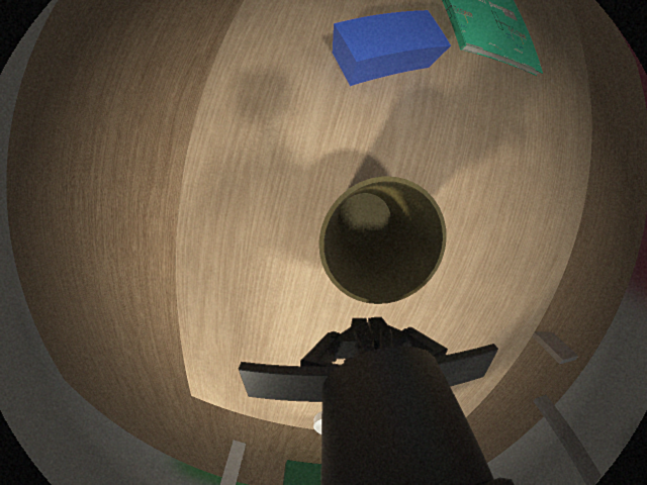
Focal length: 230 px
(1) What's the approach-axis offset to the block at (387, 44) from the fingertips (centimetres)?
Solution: 5.1 cm.
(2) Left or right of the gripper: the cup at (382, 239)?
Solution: Right.
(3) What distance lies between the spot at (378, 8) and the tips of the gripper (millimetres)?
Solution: 327 mm.
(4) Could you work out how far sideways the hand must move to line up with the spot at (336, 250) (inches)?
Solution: 0.7 in left.
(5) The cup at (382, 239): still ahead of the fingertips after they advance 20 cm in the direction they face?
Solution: No.
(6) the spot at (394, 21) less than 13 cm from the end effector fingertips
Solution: No.
